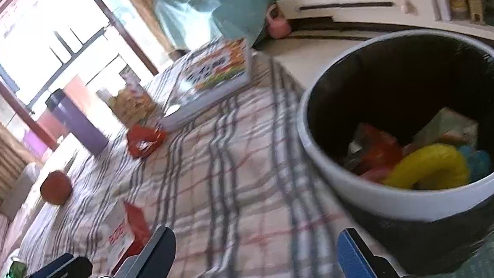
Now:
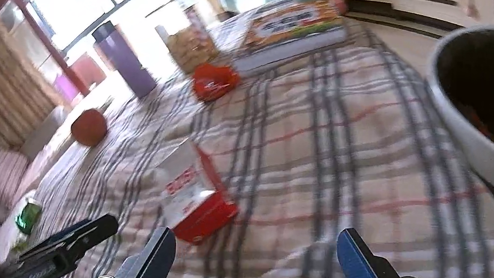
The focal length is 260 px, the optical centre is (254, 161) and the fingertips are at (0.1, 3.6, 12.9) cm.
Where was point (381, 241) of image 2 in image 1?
[252, 267]
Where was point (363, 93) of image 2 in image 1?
[247, 140]
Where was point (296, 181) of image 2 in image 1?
[197, 223]
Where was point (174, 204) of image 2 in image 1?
[113, 251]
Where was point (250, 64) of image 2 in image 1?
[173, 120]
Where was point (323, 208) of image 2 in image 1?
[214, 244]
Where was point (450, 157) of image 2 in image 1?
[304, 190]
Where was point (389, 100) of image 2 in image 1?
[263, 144]
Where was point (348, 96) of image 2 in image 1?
[233, 145]
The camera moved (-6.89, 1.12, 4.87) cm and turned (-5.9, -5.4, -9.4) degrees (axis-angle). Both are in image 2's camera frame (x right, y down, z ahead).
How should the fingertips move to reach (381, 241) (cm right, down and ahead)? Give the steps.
Match in image 1: (252, 267)
Lens distortion: too large to triangulate
Depth ≈ 13.1 cm
Right of the camera ≈ 7.3 cm
Down from the camera ≈ 4.5 cm
Offset = (right, down, depth) - fingertips = (7.3, 4.5, 13.1) - (0.1, 3.6, 12.9) = (7.2, 0.9, 0.2) cm
Would closing now pinch that exact spot? no
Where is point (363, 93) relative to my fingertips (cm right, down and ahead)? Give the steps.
Match in image 1: (247, 140)
Lens distortion: too large to triangulate
Depth ≈ 19.4 cm
Right of the camera ≈ 9.0 cm
Down from the camera ≈ -5.6 cm
Offset = (right, down, depth) - fingertips = (9.0, -5.6, 19.4) - (0.1, 3.6, 12.9) = (8.9, -9.2, 6.5) cm
Would closing now pinch that exact spot? no
